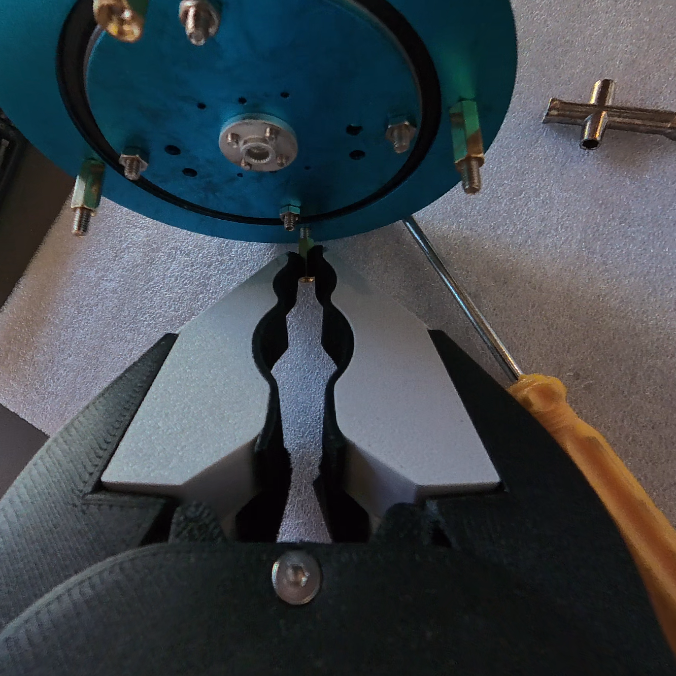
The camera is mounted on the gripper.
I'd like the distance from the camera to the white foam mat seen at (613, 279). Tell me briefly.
Around 0.136 m.
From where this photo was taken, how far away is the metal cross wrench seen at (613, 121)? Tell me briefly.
Close to 0.138 m.
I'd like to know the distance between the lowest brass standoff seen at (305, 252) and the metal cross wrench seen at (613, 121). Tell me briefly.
About 0.114 m apart.
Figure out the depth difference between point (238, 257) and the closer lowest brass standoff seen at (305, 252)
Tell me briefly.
Looks like 0.030 m.
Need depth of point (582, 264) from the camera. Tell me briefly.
Depth: 0.138 m.
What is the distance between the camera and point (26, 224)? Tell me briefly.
Close to 0.186 m.
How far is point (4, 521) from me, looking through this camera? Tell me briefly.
I'd estimate 0.060 m.
